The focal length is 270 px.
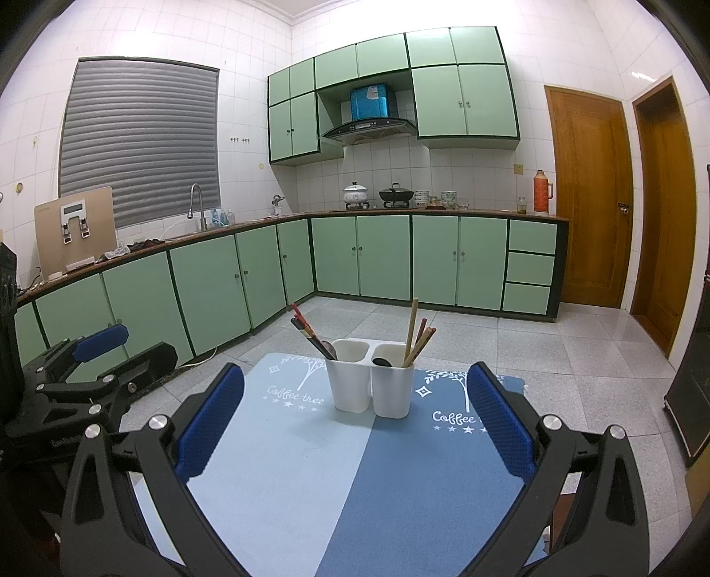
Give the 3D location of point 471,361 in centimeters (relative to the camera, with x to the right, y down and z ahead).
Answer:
(66.4, 40.9, 141.8)

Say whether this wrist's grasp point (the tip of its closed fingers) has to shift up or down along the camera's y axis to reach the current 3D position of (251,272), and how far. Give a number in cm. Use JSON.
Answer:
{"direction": "up", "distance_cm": 16.1}

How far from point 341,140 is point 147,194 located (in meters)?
1.789

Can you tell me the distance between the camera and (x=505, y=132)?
1.503 metres

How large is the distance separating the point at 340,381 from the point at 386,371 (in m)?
0.088

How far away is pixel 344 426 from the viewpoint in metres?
0.437

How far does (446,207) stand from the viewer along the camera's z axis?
6.363ft

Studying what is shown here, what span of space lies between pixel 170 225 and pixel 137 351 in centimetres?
104.4

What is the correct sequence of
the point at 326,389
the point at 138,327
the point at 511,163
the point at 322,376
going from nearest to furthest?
1. the point at 326,389
2. the point at 322,376
3. the point at 138,327
4. the point at 511,163

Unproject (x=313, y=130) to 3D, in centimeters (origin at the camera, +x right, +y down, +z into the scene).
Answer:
(-38.8, -147.3, 218.5)

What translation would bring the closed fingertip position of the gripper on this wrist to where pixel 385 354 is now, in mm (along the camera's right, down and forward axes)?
(51, 74, 329)

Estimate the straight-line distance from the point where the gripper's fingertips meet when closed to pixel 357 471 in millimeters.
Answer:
318

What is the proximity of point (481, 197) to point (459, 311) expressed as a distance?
1039mm

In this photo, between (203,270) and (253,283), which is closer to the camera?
(203,270)

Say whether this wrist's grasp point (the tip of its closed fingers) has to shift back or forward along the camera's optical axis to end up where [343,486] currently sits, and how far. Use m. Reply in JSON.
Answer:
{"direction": "forward", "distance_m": 0.188}

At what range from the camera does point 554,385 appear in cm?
108.2

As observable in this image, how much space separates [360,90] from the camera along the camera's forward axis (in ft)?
6.551

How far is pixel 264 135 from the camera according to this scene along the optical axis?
2387 millimetres

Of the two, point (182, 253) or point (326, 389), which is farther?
point (182, 253)

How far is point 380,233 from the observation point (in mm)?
2131

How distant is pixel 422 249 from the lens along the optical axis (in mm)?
2015

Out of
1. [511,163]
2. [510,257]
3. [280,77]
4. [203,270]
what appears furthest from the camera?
[280,77]

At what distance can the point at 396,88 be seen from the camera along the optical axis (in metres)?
2.022

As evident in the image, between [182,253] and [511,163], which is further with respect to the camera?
[511,163]

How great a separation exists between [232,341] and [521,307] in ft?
7.028

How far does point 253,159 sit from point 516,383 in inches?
107.40

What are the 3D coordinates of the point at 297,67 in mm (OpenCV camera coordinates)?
(-576, -2231, 1996)
